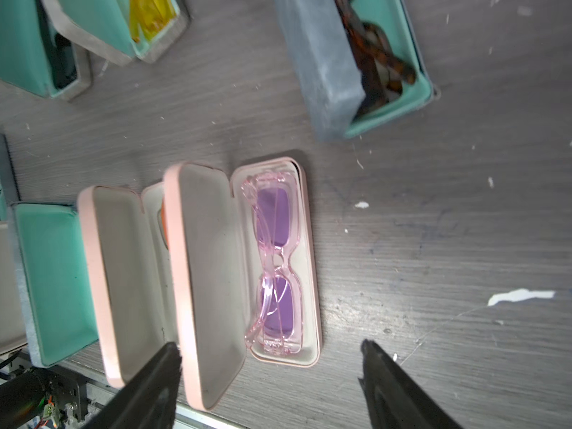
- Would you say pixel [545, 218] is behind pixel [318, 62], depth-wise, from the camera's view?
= Yes
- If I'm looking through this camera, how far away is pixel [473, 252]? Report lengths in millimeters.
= 167
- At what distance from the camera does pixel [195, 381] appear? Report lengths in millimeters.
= 153
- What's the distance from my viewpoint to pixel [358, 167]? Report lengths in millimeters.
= 190
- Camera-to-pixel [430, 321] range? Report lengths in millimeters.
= 179
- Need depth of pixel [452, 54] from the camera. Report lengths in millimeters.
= 164
